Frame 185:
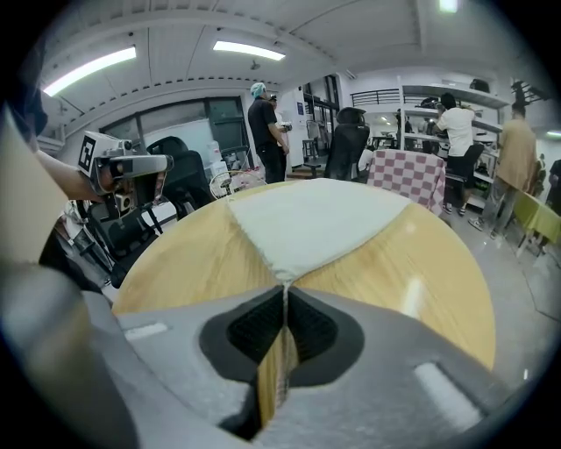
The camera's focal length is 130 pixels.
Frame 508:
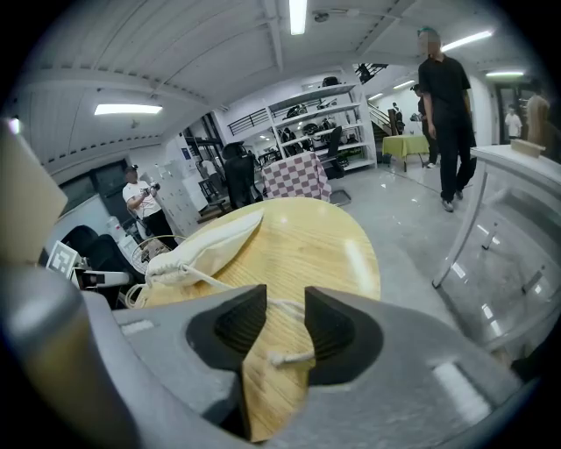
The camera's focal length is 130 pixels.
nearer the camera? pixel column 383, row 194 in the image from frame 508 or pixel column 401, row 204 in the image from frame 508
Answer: Pixel column 401, row 204 in the image from frame 508 is closer to the camera.
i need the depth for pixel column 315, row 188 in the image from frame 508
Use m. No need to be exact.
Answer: Looks like 1.5 m.
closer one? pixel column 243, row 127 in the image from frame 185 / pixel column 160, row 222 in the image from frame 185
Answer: It looks like pixel column 160, row 222 in the image from frame 185 is nearer.
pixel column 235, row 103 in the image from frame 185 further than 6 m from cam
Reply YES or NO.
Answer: NO
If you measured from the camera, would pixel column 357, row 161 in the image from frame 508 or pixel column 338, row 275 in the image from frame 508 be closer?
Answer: Looks like pixel column 338, row 275 in the image from frame 508.
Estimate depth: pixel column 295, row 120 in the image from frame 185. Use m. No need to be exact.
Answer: I'd estimate 3.8 m.
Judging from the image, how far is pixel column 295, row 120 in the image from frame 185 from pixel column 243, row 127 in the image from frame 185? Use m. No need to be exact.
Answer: Straight line: 1.8 m.
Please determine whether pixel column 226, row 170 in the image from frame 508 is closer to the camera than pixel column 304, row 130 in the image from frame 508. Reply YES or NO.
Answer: YES
